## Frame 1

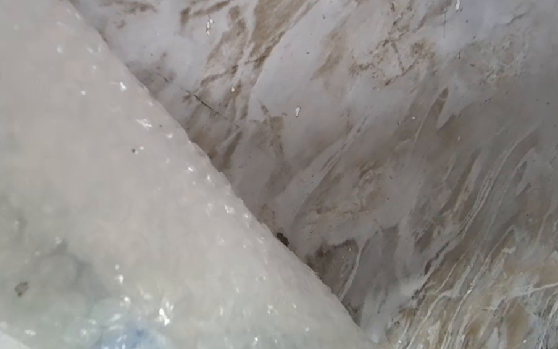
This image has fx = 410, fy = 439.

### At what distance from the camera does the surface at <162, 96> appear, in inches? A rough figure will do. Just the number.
6

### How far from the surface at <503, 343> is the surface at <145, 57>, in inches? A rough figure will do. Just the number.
13

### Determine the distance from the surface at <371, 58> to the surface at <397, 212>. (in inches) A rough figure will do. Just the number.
3

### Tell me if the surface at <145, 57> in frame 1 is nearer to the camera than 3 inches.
no

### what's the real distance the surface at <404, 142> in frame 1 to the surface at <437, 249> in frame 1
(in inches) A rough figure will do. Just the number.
3

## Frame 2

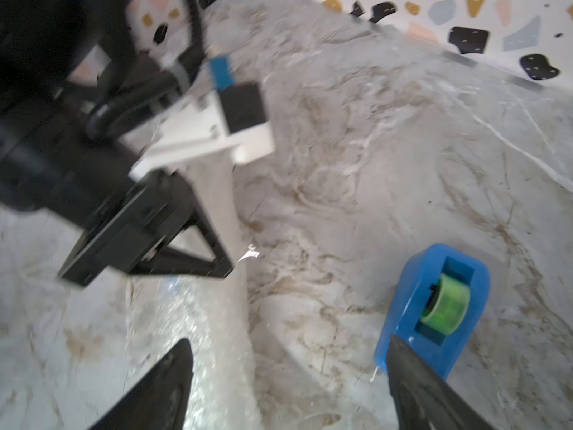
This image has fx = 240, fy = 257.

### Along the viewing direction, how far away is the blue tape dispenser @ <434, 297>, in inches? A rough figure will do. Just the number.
8

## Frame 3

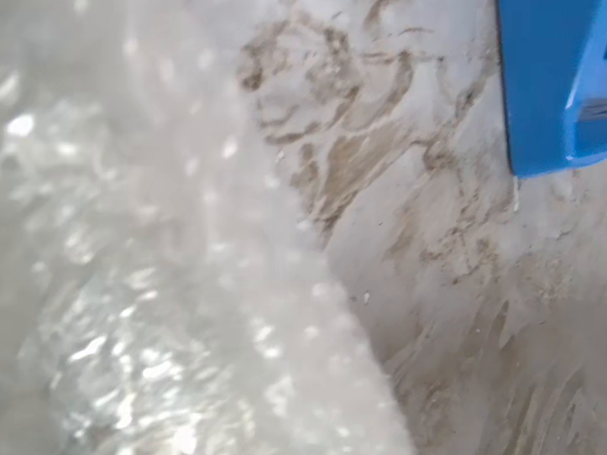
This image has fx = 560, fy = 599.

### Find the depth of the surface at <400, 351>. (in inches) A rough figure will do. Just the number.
9

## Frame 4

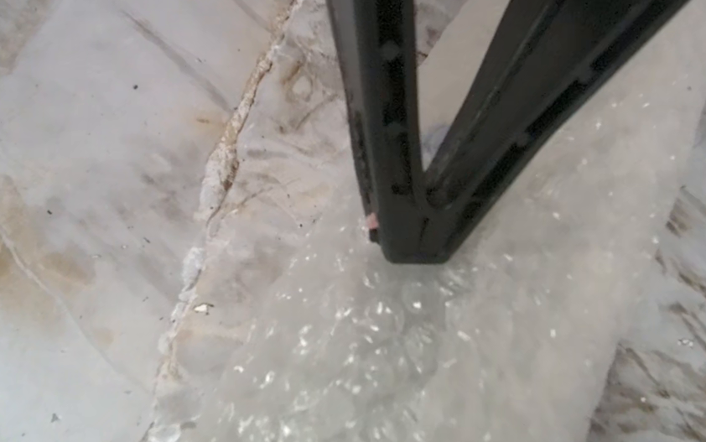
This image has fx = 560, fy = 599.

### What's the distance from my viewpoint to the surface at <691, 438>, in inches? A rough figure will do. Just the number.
7

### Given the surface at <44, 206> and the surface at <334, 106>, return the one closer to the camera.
surface at <44, 206>

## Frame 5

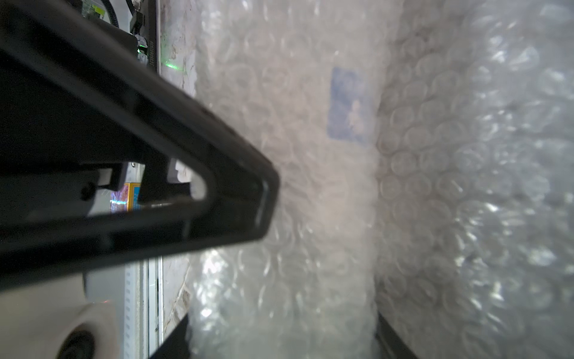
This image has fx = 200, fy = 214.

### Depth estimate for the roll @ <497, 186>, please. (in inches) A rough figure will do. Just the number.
3

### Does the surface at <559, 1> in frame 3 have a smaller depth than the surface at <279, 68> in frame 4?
no

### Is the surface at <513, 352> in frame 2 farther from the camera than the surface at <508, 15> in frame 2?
no

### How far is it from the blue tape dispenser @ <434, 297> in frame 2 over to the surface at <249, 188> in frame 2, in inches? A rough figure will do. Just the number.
9

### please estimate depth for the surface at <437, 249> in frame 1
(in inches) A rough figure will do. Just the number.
11

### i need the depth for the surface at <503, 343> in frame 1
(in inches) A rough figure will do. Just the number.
14

